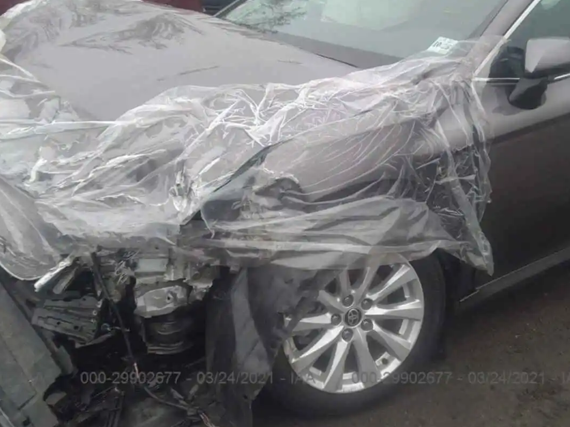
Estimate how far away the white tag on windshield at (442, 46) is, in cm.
293.2
